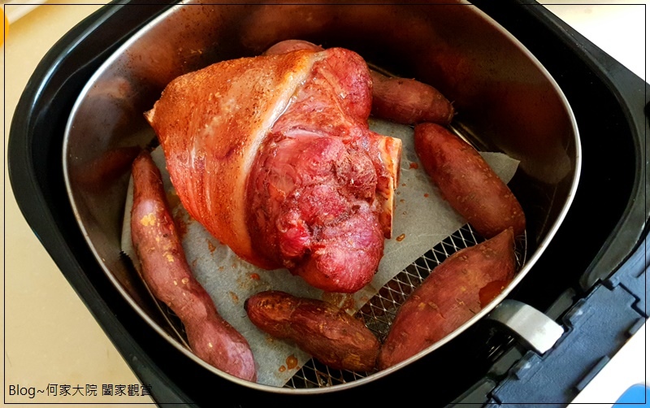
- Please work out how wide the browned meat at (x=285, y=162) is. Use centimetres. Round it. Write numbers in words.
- twelve centimetres
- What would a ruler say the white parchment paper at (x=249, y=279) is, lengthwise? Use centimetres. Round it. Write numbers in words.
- twenty centimetres
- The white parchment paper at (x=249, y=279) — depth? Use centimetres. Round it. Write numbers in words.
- thirty-four centimetres
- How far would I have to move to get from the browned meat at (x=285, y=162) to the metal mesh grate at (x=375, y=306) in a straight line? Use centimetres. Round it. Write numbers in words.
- nine centimetres
